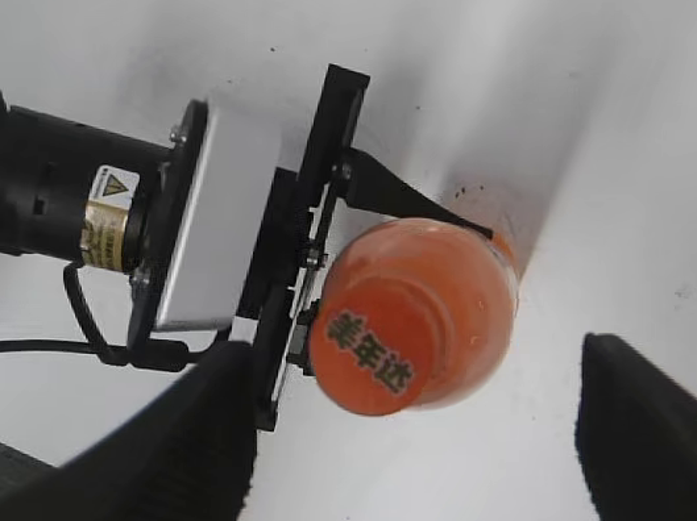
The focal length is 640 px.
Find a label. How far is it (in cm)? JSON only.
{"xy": [115, 184], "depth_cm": 24.9}
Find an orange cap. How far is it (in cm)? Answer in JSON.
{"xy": [376, 336], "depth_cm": 14.1}
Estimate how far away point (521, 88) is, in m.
0.373
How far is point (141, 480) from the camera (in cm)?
7.5
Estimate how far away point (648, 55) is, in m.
0.362
